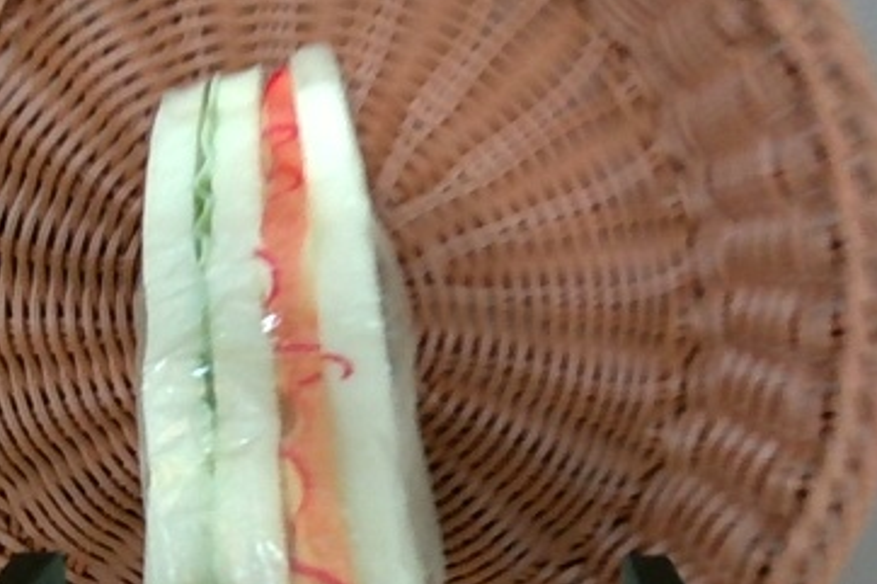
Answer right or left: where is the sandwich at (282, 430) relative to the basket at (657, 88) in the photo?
left
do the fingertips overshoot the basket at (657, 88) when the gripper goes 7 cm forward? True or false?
false
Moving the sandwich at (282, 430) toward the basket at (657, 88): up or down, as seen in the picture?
up
